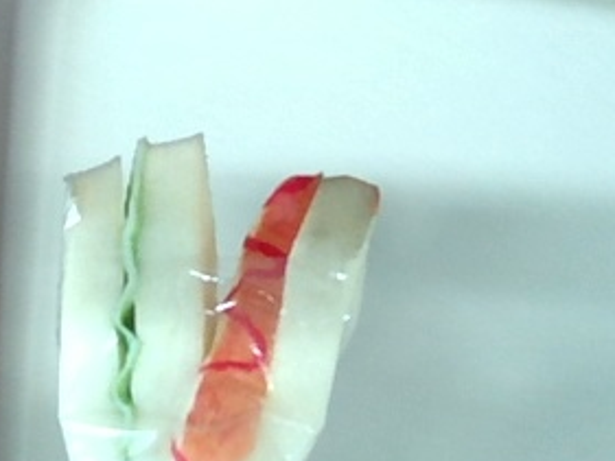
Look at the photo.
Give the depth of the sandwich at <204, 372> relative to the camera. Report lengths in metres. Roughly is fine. 0.13 metres.
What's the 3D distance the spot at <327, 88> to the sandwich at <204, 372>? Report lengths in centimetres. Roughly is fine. 15 centimetres.
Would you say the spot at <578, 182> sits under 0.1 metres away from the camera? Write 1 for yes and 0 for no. 0
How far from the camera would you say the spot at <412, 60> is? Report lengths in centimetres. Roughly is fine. 26 centimetres.
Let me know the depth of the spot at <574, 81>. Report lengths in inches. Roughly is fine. 10 inches.
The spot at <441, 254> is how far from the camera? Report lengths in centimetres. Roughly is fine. 27 centimetres.
